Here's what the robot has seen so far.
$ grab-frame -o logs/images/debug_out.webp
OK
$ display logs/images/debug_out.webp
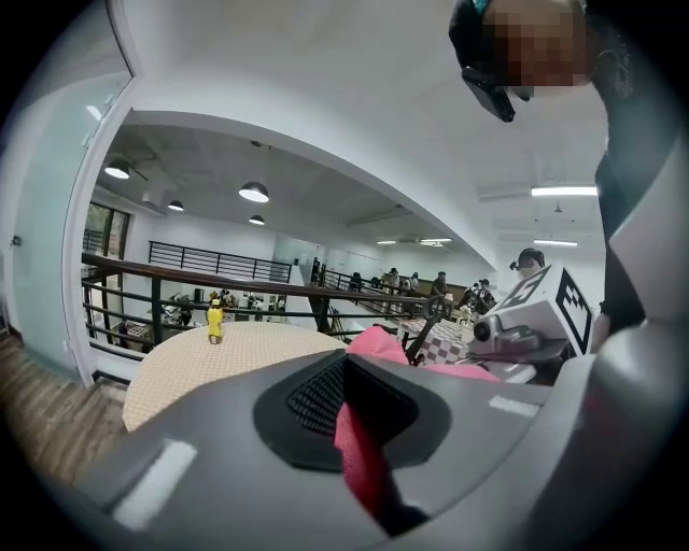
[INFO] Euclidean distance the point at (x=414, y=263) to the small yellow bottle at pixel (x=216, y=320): 7.93 m
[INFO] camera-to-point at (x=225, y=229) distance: 5.86 m
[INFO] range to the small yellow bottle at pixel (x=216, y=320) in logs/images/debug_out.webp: 0.64 m
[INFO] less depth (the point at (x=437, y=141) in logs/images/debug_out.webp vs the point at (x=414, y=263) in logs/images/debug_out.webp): The point at (x=437, y=141) in logs/images/debug_out.webp
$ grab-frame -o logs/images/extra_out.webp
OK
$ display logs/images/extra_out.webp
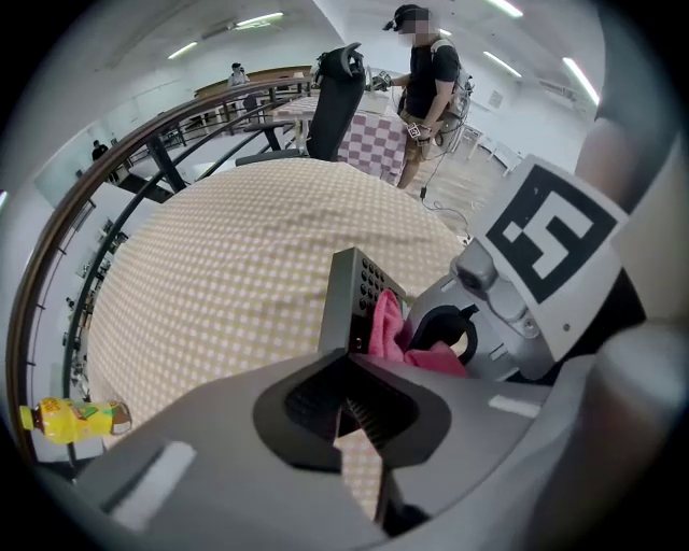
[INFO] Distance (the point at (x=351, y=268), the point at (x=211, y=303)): 0.24 m
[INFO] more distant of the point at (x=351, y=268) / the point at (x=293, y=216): The point at (x=293, y=216)
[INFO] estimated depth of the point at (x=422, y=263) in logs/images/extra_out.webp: 0.29 m
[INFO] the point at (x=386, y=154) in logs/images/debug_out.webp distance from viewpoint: 1.72 m
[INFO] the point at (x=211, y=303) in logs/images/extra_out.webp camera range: 0.21 m
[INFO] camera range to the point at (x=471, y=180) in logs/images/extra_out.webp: 2.14 m
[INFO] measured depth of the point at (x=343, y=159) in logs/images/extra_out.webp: 1.24 m
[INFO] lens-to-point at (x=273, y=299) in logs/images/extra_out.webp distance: 0.23 m
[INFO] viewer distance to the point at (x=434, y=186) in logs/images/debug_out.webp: 2.28 m
